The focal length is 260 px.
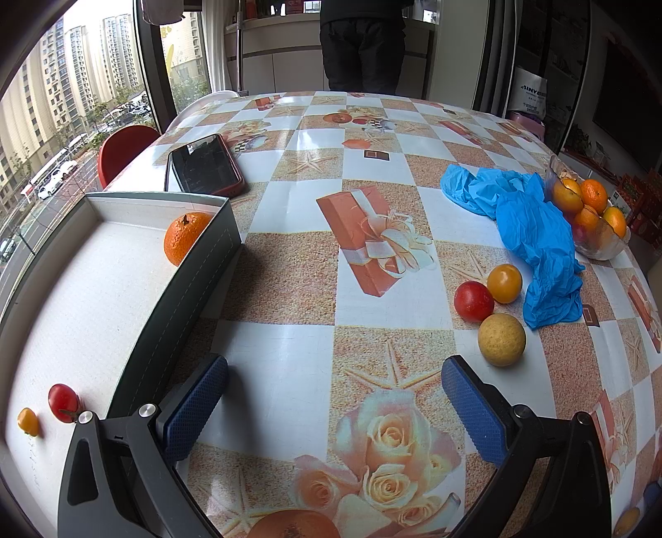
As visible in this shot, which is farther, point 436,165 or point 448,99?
point 448,99

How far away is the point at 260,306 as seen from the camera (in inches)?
5.17

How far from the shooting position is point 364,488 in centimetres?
8.0

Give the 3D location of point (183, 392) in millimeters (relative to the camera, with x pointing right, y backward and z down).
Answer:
(-53, -74, 39)

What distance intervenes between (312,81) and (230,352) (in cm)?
152.4

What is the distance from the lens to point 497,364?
0.329ft

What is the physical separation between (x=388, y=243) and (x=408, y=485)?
136mm

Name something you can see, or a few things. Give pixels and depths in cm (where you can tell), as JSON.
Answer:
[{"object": "small yellow tomato", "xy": [27, 421]}, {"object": "red tomato", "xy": [63, 402]}, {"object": "shallow box", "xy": [194, 265], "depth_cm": 11.1}, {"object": "phone", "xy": [203, 165], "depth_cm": 21.4}, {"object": "crumpled blue glove", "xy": [533, 231], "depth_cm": 13.8}, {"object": "tan round fruit", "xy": [501, 339], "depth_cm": 9.7}]

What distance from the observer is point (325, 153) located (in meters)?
0.231

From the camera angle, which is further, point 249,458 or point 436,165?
point 436,165

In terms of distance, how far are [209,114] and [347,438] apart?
1.700ft

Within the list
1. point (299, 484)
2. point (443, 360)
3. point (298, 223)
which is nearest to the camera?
point (299, 484)

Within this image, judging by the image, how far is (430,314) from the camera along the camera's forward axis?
5.05 inches

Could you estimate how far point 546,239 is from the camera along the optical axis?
133 mm

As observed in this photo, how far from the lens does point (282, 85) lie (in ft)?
3.688

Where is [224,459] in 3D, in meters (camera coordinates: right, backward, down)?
(-0.047, -0.085, 0.077)

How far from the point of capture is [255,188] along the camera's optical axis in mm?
197

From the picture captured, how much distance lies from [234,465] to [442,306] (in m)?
0.131
